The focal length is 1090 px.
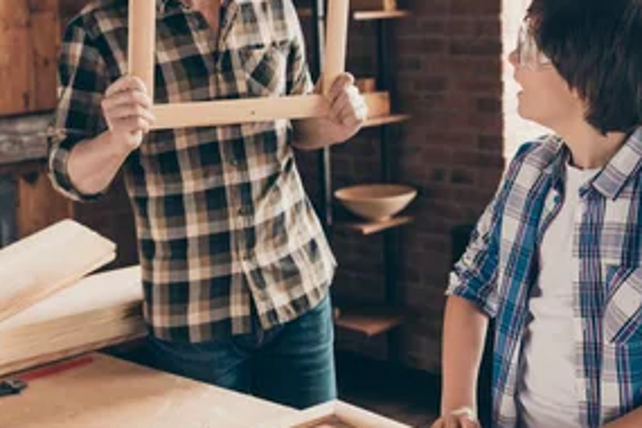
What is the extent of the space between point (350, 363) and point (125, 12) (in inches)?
118

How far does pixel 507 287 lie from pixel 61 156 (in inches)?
33.3

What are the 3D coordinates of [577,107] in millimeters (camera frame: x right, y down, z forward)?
(369, -155, 1583)

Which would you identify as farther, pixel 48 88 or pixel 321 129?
pixel 48 88

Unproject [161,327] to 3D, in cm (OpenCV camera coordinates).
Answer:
(-30, 21, 203)

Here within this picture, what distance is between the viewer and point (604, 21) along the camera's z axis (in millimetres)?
1533

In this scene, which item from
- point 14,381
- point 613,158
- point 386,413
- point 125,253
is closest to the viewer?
point 613,158

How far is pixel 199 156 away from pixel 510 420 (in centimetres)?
75

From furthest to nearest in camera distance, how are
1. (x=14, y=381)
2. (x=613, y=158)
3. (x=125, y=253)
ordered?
(x=125, y=253) → (x=14, y=381) → (x=613, y=158)

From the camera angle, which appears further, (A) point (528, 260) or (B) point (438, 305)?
(B) point (438, 305)

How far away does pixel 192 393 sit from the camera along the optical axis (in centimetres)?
183

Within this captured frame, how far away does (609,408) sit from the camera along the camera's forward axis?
61.0 inches

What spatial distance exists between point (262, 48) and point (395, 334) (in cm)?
268

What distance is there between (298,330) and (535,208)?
1.96 ft

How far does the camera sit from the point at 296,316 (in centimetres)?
207

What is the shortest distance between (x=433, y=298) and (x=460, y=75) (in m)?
0.92

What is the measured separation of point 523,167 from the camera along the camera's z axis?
1.72 meters

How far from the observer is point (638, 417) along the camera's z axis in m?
1.47

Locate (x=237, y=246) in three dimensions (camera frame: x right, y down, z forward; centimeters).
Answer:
(-16, 6, 203)

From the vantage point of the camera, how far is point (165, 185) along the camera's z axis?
202cm

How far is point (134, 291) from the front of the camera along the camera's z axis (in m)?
2.19

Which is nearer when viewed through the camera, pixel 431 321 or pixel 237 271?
pixel 237 271

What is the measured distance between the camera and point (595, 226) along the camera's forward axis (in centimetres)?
156
